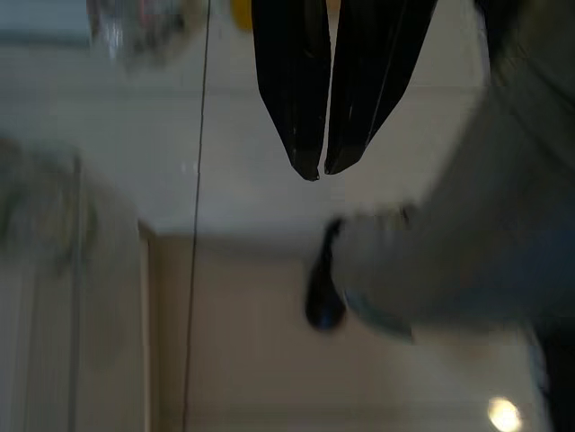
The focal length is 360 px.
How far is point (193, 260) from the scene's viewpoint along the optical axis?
2.035 ft

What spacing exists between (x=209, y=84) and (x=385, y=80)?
680 mm

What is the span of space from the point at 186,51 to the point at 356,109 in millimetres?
728

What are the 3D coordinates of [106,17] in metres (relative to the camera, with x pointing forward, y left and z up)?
(0.682, 0.351, 0.395)

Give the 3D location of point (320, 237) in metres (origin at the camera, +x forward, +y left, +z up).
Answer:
(0.634, -0.058, -0.027)

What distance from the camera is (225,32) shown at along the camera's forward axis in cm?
71.3

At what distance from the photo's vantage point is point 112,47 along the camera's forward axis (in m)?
0.720

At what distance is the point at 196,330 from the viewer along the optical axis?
59.7cm

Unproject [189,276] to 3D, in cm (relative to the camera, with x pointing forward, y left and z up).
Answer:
(60.8, 16.9, -9.3)

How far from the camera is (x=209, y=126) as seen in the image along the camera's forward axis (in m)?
0.671

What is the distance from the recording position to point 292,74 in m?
0.069

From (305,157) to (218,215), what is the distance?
56.6 centimetres

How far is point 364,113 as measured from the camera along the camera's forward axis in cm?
7.8

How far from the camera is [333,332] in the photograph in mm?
602

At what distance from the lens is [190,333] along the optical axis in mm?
595
